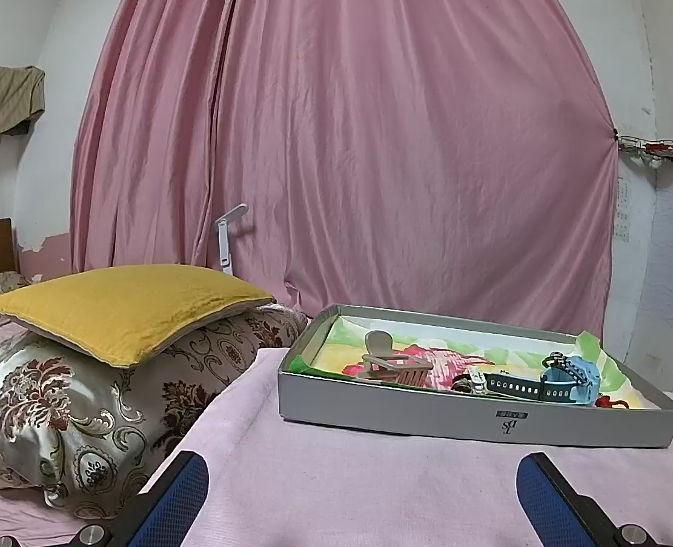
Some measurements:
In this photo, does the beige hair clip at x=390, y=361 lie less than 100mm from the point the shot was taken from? No
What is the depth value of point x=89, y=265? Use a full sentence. The image puts point x=89, y=265 at a depth of 1633mm.
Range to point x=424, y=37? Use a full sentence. The camera sees point x=424, y=37 at a depth of 1212mm.
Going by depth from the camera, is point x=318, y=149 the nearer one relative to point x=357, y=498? No
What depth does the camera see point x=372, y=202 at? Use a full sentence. Point x=372, y=202 is at a depth of 1364mm.
